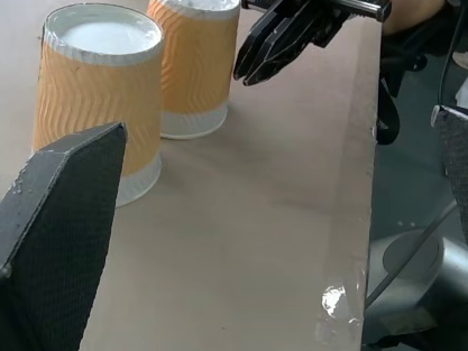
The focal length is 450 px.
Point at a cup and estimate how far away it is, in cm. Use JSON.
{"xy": [101, 54], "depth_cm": 20.1}
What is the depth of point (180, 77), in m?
0.281
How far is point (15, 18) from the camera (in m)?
0.371
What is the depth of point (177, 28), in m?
0.265
